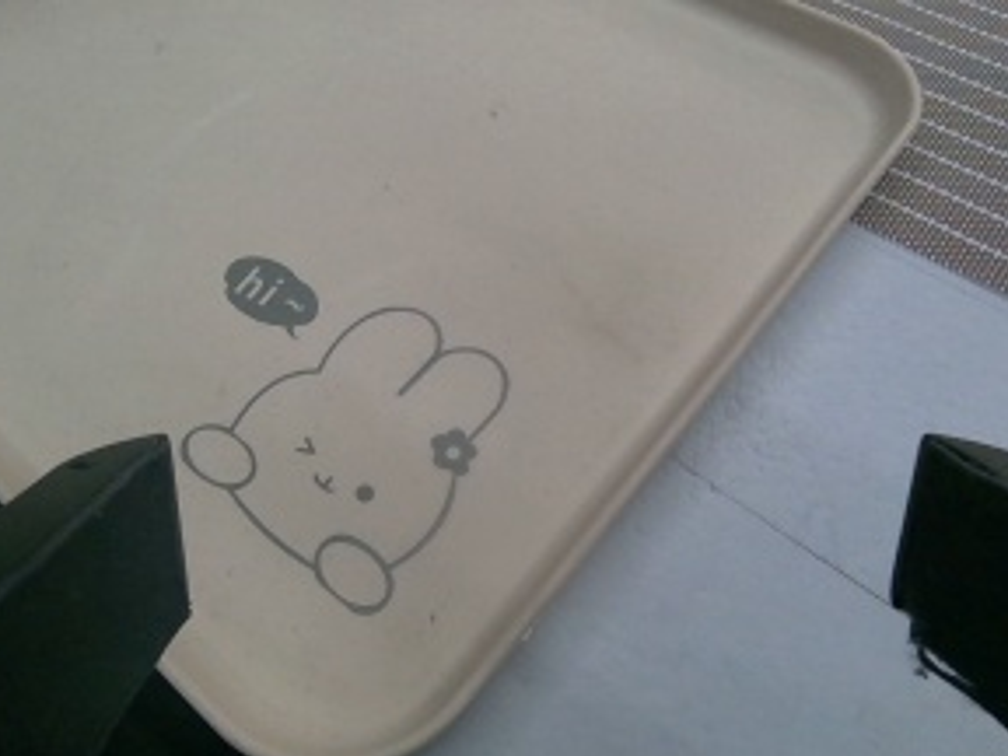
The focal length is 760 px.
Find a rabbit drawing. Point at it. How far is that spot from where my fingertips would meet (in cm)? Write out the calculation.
Where the fingertips would meet: pixel (527, 463), depth ≈ 11.2 cm
Rabbit drawing: pixel (330, 460), depth ≈ 19.0 cm
Forward = object depth - fingertip depth = 19.0 - 11.2 = 7.8 cm
Right of the fingertips ≈ -4.3 cm
Down from the fingertips ≈ 0.4 cm
Total distance = √(forward² + right² + down²) = √(7.8² + (-4.3)² + 0.4²) = 8.9 cm
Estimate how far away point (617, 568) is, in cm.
17.6
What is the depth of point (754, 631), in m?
0.17
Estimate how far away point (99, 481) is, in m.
0.08
